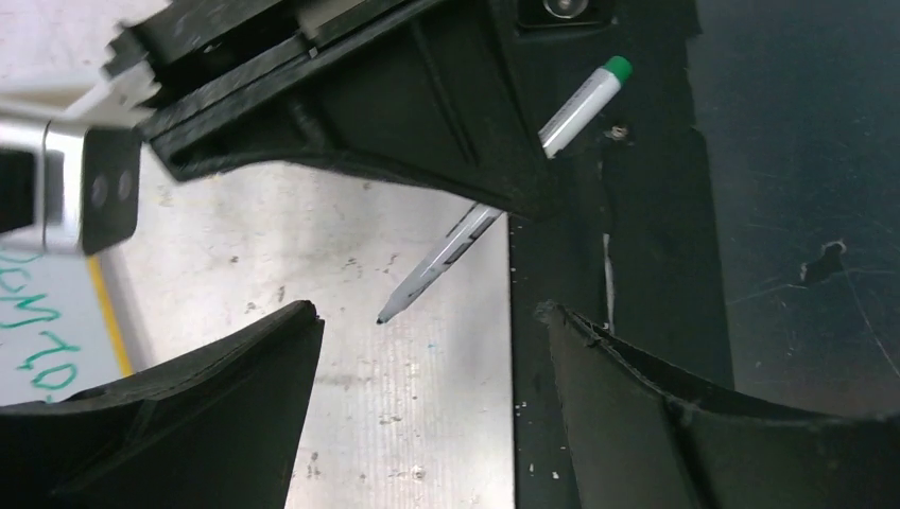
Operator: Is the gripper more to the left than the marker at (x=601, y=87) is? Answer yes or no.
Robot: Yes
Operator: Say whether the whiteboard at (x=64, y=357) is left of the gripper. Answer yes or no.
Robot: Yes
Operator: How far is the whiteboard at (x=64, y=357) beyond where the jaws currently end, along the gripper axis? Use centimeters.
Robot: Approx. 4.5 centimeters
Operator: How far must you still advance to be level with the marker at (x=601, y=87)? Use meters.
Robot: Approx. 0.069 meters
